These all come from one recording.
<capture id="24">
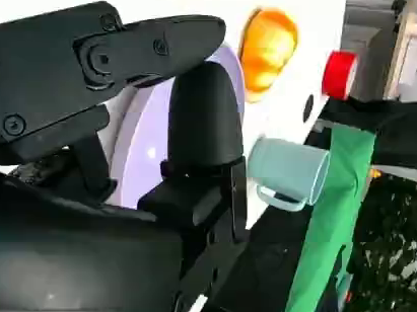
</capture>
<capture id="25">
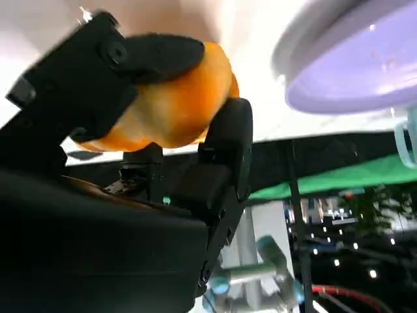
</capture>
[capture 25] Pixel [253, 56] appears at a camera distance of 19.3cm.
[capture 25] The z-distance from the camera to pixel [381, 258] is 404.1cm.
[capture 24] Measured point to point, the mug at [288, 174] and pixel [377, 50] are 201.4cm apart.
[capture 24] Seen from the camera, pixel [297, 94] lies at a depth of 67.1cm.
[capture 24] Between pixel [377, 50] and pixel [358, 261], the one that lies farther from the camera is pixel [358, 261].
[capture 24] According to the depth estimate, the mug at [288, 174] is 53.0cm from the camera.
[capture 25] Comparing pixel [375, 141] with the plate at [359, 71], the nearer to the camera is the plate at [359, 71].
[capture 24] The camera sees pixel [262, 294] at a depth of 88.7cm.
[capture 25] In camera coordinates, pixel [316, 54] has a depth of 15.9cm.
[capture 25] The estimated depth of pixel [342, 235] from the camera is 430.7cm.
